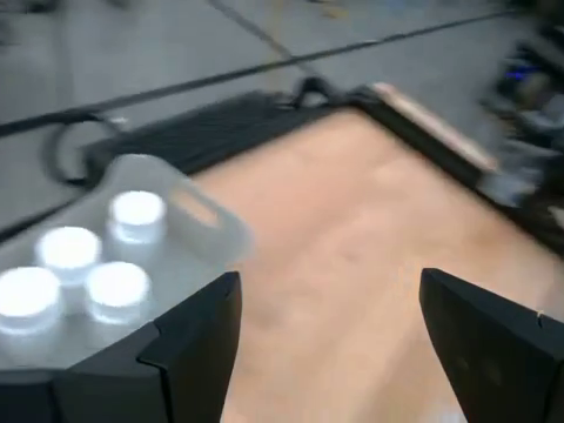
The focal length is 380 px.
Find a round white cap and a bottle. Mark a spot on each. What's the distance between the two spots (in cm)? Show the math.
Round white cap: at (138, 206), depth: about 30.5 cm
Bottle: at (69, 247), depth: about 26.0 cm
Gap in the image plane: about 4.1 cm
Depth gap = 30.5 - 26.0 = 4.5 cm
Straight-line distance = sqrt(gap in the image plane^2 + depth gap^2) = sqrt(4.1^2 + 4.5^2) = 6.1 cm
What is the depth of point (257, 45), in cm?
271.3
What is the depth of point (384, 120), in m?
0.698
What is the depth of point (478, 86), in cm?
371.1
